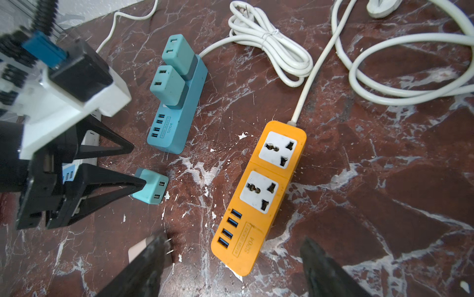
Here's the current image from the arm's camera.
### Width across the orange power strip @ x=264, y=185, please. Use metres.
Somewhere near 0.050 m.

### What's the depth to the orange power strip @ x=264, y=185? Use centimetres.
Approximately 18.6 cm.

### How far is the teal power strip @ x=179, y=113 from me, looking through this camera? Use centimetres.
25.8 cm or so.

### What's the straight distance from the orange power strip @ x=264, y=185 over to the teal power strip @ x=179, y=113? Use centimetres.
Just about 16.4 cm.

